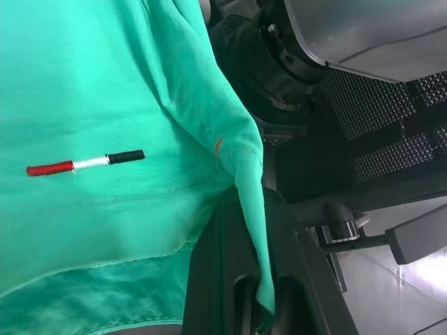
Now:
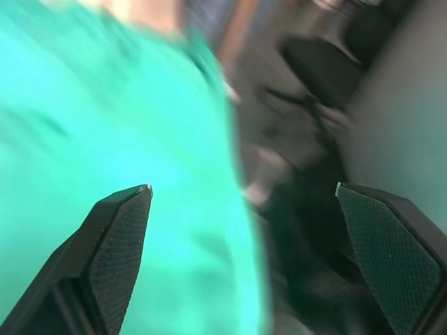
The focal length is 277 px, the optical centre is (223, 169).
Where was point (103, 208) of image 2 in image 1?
on the gripper
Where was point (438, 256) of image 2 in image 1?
on the gripper
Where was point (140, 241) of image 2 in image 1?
on the gripper
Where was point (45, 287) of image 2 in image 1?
on the gripper
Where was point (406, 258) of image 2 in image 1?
on the gripper
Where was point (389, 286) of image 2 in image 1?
on the gripper
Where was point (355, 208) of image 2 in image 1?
on the gripper
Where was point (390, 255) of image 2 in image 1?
on the gripper
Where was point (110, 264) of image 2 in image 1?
on the gripper
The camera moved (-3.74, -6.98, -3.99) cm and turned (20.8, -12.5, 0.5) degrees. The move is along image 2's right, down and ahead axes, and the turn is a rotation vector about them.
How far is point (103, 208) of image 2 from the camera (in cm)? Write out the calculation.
Same point in image 1: it moves with the camera, so can't triangulate
Depth ≈ 7.6 cm
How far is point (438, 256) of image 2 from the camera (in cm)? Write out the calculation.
Same point in image 1: it moves with the camera, so can't triangulate
Depth ≈ 5.9 cm
